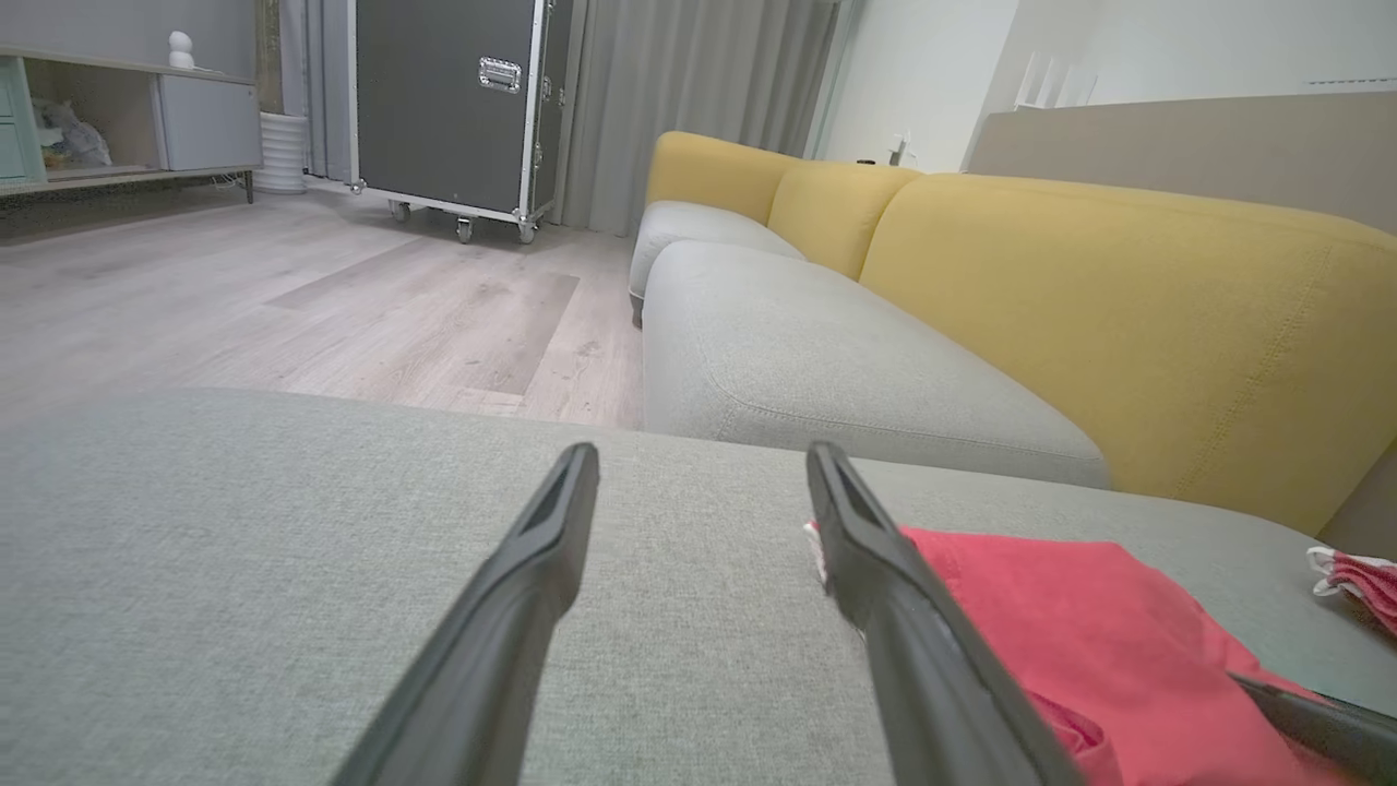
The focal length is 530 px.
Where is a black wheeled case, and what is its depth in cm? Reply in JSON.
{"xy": [448, 97], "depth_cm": 210.8}
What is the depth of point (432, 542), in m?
0.23
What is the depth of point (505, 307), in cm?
169.9
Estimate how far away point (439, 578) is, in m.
0.21
